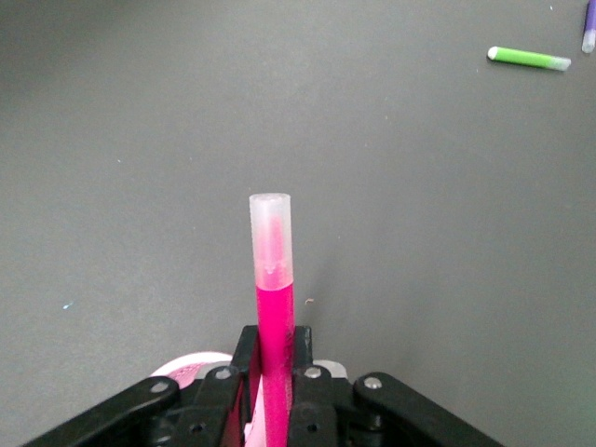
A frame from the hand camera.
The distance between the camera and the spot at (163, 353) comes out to 0.296 m.
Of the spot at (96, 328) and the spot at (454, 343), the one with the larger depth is the spot at (454, 343).
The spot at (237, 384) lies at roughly 0.116 m from the camera.
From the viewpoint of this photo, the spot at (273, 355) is 0.146 m away.
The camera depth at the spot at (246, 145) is 0.378 m.
